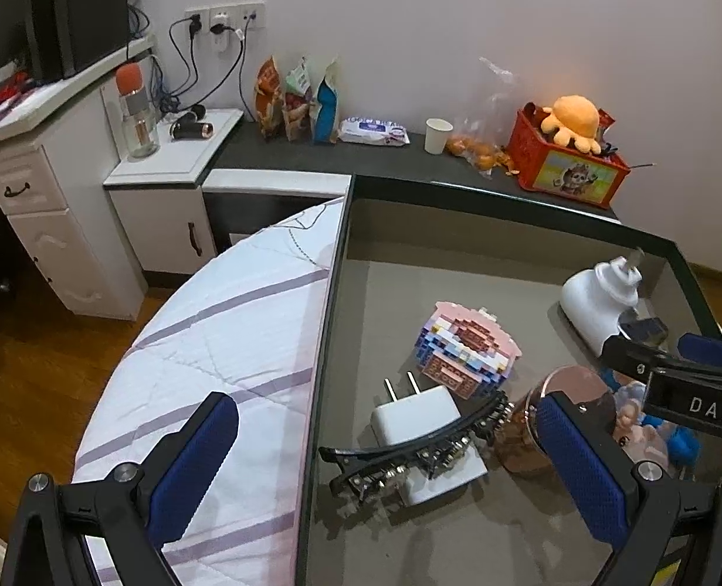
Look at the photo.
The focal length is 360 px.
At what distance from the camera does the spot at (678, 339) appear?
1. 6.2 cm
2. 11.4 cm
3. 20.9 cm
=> 3.
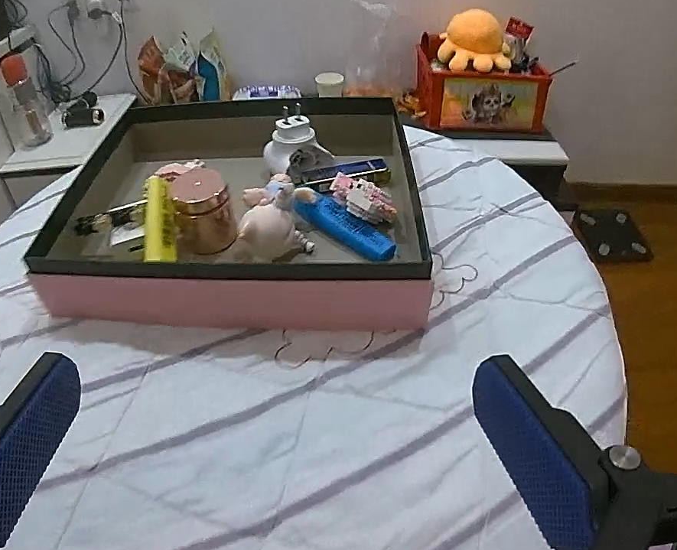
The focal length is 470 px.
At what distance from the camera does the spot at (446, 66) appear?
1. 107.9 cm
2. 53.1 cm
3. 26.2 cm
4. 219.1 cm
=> 1.
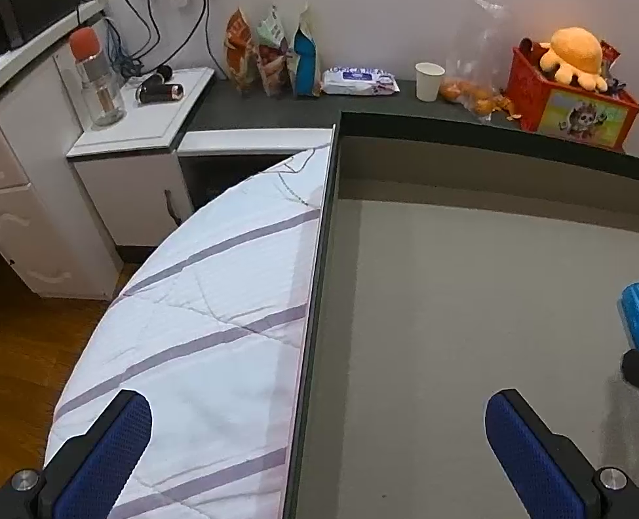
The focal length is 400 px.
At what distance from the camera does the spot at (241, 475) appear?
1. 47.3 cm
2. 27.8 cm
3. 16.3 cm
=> 3.
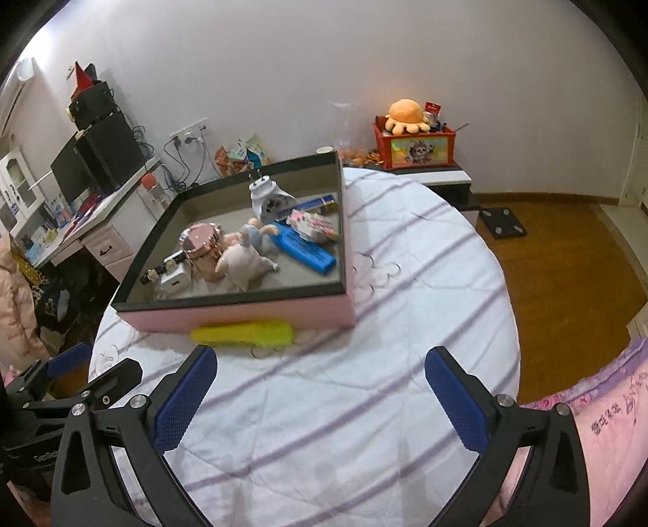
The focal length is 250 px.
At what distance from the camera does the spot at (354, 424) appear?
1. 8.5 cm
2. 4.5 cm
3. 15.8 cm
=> 3.
